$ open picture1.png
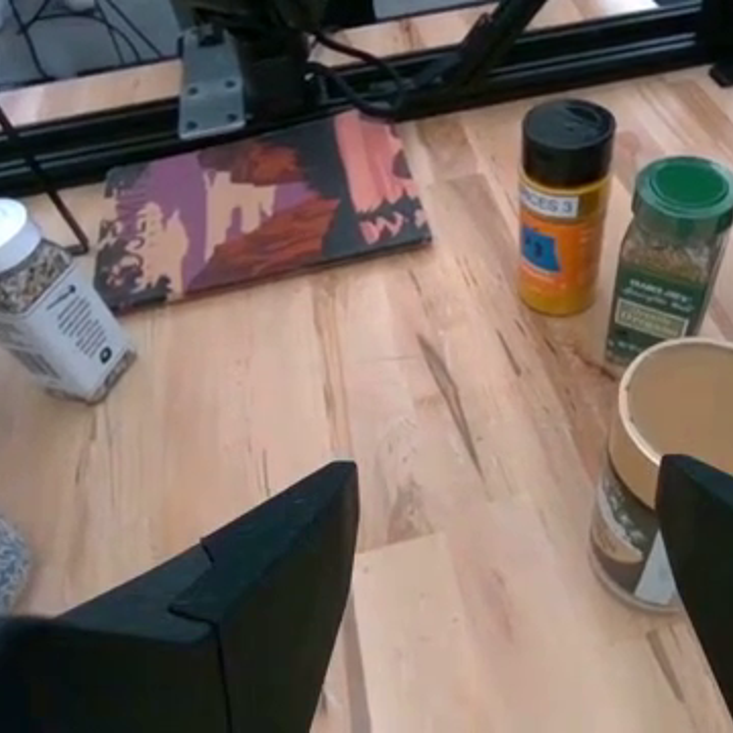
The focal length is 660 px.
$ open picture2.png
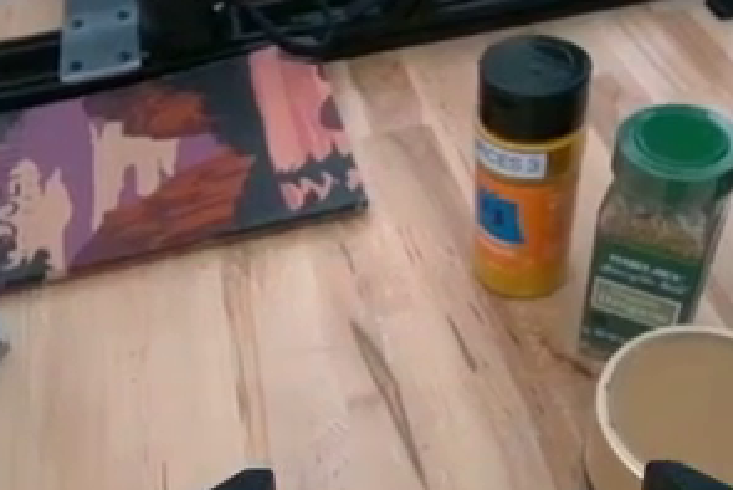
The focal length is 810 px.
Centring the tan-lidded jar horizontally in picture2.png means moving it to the left.
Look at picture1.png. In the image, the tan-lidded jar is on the right.
